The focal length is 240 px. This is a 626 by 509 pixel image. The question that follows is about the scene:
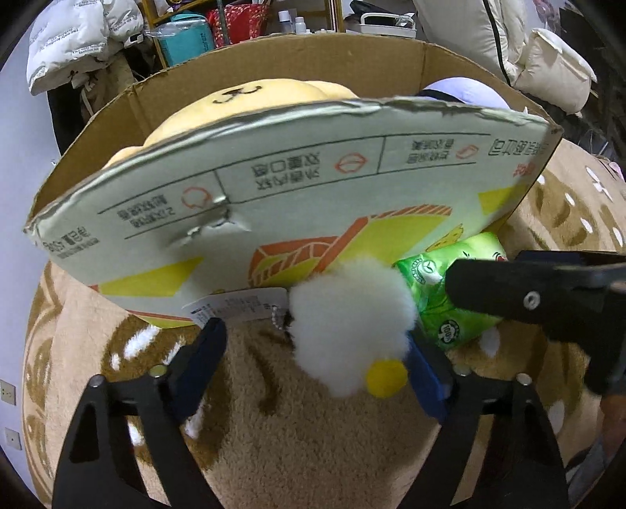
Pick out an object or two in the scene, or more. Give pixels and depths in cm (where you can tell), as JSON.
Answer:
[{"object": "white fluffy plush", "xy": [348, 320], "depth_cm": 8.5}, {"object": "cardboard box", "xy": [273, 188], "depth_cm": 5.8}, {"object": "paper tag", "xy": [234, 305], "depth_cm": 11.2}, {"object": "white jacket", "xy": [78, 35]}]

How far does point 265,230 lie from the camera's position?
7.2 cm

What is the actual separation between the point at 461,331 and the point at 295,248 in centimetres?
8.5

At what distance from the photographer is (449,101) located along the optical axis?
0.09 meters

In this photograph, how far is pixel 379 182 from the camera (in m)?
0.07

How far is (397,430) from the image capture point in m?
0.10

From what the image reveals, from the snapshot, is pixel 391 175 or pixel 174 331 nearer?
pixel 391 175

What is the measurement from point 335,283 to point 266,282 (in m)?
0.03

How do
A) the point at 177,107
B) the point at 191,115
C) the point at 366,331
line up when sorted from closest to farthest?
the point at 191,115
the point at 366,331
the point at 177,107

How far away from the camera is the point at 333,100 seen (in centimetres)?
4.2

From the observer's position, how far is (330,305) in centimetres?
8.9

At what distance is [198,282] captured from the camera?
0.290ft

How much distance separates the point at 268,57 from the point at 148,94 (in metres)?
0.09

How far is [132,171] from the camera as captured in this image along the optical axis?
0.132 feet

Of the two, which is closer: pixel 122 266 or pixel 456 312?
pixel 122 266

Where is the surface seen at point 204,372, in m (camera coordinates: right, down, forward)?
(-0.041, 0.046, 0.080)

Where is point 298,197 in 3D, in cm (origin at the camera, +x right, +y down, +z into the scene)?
(-0.3, -1.6, 6.4)

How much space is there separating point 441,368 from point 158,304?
122mm
